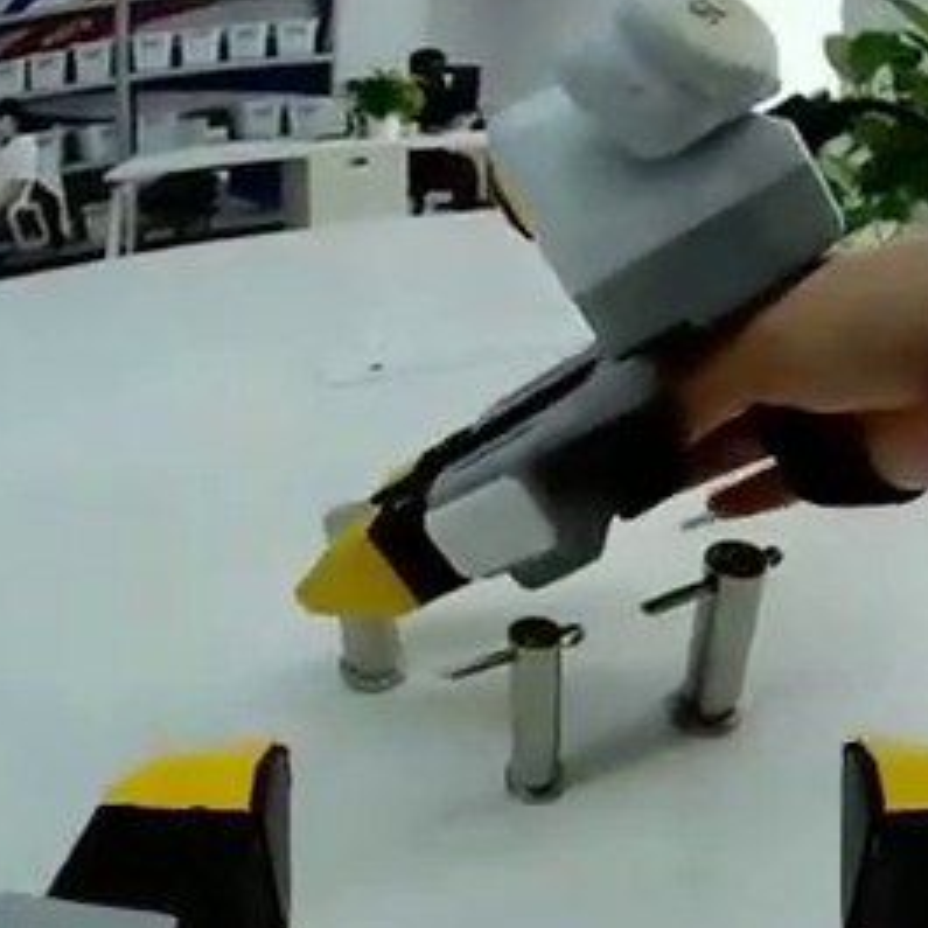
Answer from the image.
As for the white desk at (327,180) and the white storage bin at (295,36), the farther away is the white storage bin.
